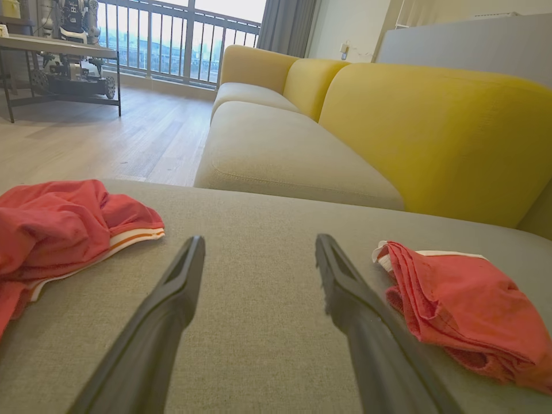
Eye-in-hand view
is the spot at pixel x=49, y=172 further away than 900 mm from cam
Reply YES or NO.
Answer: YES.
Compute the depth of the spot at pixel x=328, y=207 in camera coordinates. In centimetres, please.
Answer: Roughly 50.1 cm.
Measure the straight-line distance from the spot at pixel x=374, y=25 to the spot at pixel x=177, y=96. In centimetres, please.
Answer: 244.9 cm or so.
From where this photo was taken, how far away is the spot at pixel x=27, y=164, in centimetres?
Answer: Estimated at 118.4 cm.
